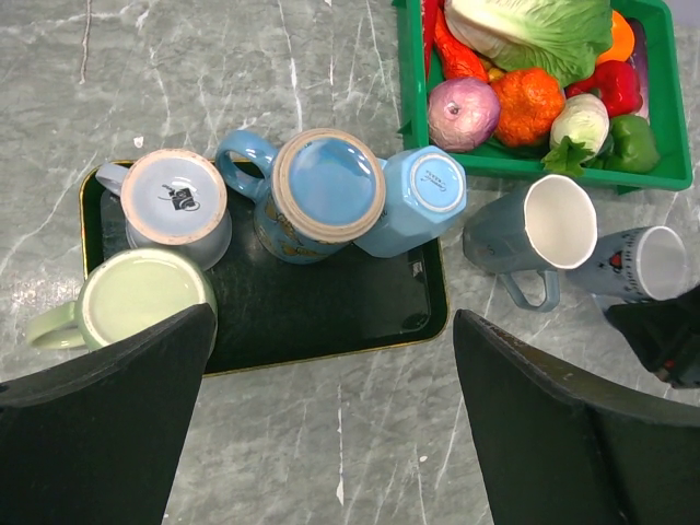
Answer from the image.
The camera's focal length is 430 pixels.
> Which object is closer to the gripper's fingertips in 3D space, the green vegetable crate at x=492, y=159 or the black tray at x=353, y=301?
The black tray.
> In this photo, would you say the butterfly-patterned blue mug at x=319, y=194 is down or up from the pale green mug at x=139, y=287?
Up.
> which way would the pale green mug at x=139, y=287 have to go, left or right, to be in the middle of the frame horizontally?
Right.
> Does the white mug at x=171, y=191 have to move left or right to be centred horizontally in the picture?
Right.
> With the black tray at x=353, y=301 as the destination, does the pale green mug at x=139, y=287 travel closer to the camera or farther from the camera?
Farther.
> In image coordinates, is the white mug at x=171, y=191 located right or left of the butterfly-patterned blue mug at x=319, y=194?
Left.
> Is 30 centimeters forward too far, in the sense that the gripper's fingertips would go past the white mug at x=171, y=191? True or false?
True.
